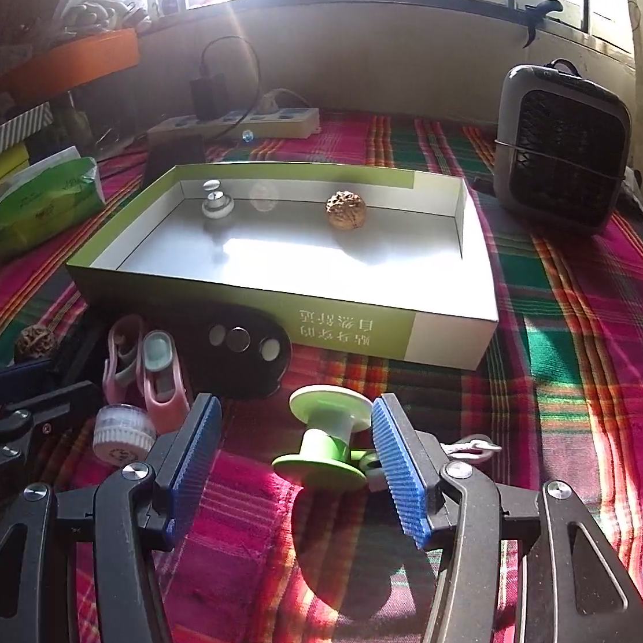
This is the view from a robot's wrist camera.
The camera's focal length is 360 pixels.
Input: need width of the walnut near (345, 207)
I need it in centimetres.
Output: 2.7
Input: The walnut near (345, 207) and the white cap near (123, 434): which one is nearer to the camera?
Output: white cap
